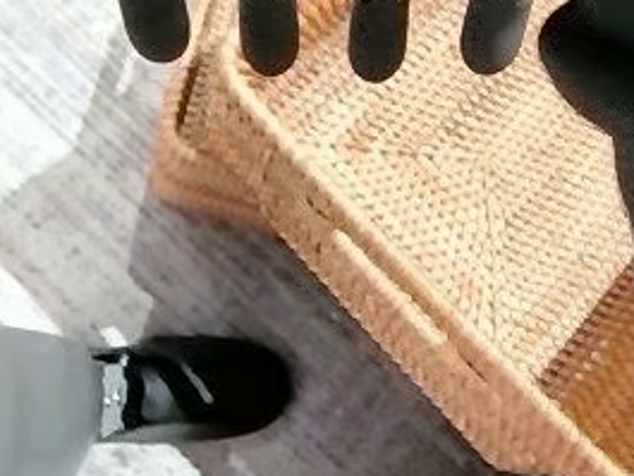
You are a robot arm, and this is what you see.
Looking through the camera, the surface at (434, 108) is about 19.2 inches away.
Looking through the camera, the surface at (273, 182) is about 15.2 inches away.
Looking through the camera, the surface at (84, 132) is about 21.9 inches away.
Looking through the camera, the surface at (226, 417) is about 20.3 inches away.
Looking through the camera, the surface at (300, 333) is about 22.3 inches away.
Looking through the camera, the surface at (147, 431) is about 19.3 inches away.
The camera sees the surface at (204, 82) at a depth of 15.3 inches.
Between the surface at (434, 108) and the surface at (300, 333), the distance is 7.8 inches.
